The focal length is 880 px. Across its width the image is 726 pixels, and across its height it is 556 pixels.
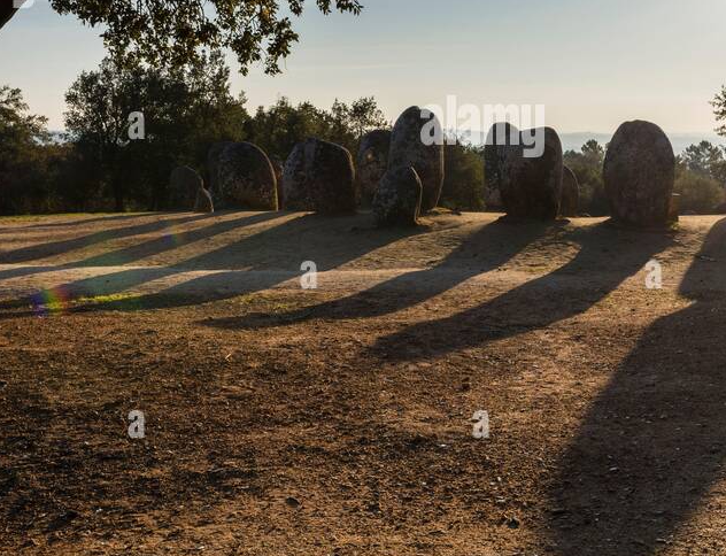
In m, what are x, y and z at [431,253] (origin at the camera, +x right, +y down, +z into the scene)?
(1.66, -0.61, 21.21)

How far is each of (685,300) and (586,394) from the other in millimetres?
6268

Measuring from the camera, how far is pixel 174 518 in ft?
22.4

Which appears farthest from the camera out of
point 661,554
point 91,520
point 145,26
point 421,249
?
point 421,249

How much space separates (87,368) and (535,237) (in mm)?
14126

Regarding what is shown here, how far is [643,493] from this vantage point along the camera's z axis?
6.74 m

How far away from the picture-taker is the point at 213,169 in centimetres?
3590

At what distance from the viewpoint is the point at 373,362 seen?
10873 millimetres

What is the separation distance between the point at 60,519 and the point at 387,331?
6271 mm

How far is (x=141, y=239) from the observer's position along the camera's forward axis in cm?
2529

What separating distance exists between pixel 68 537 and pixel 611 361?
652 centimetres

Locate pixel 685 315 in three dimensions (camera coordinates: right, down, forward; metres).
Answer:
(4.99, 0.59, 13.26)

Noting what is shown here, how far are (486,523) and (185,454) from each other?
290 cm

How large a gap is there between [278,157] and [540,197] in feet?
103

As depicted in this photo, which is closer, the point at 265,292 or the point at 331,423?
the point at 331,423

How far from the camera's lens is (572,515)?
21.2ft

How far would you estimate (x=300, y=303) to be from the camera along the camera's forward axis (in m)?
15.0

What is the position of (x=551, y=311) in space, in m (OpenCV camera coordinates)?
(3.04, 0.54, 14.01)

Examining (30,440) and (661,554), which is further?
(30,440)

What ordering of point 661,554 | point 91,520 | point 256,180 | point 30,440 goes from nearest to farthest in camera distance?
point 661,554 < point 91,520 < point 30,440 < point 256,180

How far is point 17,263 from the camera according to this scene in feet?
71.0

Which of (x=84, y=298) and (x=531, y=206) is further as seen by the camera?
(x=531, y=206)

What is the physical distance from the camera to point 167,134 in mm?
49928
